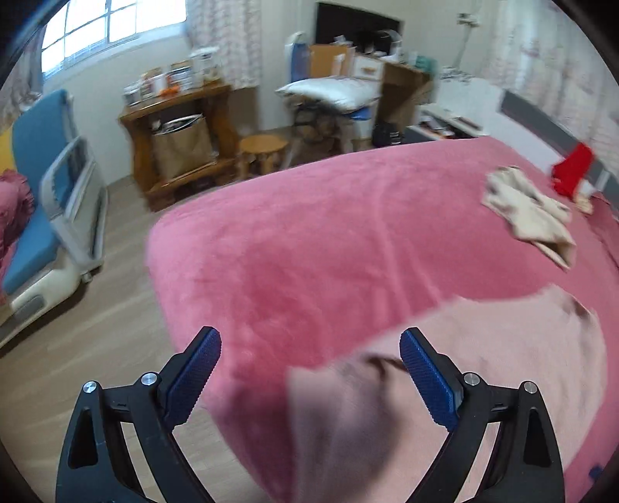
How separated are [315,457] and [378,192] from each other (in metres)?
0.385

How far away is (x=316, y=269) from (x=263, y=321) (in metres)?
0.086

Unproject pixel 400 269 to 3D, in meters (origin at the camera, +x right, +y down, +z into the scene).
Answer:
(0.112, 0.008, 0.283)

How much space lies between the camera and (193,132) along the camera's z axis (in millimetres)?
847

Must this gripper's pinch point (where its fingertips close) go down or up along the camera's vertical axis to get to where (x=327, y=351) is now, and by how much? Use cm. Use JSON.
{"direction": "down", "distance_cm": 5.0}

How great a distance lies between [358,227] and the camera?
1.068 feet

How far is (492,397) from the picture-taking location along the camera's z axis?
0.174ft

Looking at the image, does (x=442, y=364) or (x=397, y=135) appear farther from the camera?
(x=397, y=135)

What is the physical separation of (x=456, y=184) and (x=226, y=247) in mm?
492

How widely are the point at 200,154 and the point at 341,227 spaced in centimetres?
95.8

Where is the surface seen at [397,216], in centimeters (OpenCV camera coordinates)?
(13.4, -7.1, 34.6)

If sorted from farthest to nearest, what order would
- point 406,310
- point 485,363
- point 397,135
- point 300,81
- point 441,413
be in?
point 397,135
point 300,81
point 406,310
point 485,363
point 441,413

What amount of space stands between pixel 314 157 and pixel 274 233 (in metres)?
0.830

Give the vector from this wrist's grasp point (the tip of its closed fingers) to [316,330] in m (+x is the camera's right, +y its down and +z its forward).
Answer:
(0.007, 0.032, 0.098)

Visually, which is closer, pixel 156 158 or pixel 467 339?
pixel 467 339

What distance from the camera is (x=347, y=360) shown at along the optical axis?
0.196 meters

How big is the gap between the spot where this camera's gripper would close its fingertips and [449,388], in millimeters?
83

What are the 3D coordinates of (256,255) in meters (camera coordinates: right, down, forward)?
(-0.064, -0.008, 0.282)

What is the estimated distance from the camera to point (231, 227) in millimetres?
312

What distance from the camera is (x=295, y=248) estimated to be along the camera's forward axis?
0.293 metres

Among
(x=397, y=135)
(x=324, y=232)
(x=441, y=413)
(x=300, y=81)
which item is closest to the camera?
(x=441, y=413)

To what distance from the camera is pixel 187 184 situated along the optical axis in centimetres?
105.4

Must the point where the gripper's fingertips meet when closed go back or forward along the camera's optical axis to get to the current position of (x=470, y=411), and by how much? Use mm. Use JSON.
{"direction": "back", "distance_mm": 80}

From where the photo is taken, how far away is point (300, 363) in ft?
0.675

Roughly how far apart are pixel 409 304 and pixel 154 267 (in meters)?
0.331

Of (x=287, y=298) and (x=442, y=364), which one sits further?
(x=287, y=298)

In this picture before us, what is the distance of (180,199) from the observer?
1.068 metres
